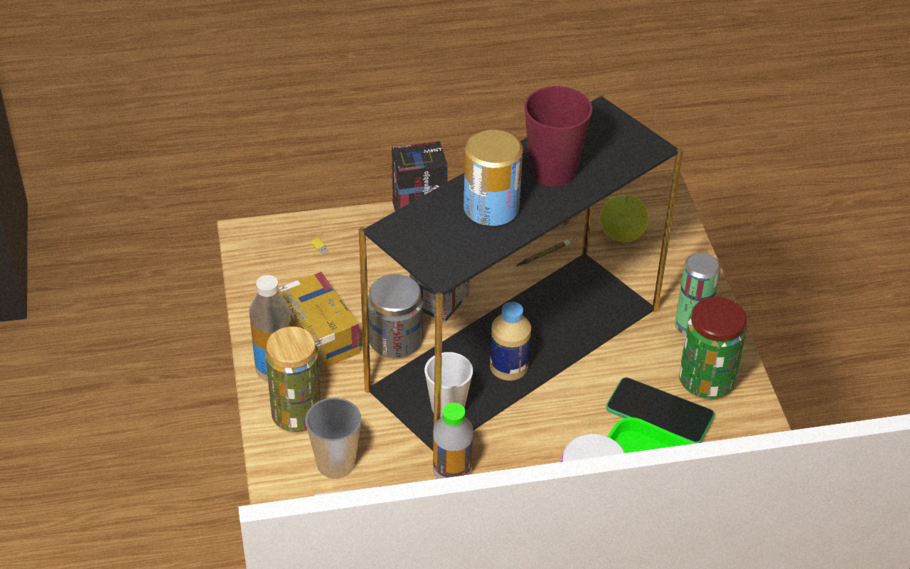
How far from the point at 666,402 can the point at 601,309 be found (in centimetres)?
20.6

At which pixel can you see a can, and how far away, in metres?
[696,286], 2.307 metres

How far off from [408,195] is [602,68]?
1937mm

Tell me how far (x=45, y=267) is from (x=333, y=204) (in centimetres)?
71.0

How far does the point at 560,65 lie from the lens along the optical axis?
14.207ft

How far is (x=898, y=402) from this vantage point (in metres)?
3.495

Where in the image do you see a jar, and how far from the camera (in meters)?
(395, 316), 2.282 meters

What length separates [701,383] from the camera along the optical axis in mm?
2276

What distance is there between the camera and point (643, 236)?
2542 mm

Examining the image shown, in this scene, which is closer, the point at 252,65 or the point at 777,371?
the point at 777,371

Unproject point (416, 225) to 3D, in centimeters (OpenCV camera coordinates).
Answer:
(-5.0, -7.7, 208.0)

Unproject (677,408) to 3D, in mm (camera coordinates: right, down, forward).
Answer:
(321, 179, 2278)

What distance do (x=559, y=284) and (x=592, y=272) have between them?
5.9 centimetres

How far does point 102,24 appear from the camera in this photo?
174.21 inches

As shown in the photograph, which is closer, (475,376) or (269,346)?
(269,346)

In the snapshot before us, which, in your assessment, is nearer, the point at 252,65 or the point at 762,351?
the point at 762,351

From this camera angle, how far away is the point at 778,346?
3.606 meters

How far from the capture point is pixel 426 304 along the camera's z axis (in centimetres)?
239.7

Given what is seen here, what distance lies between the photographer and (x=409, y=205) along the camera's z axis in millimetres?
2107
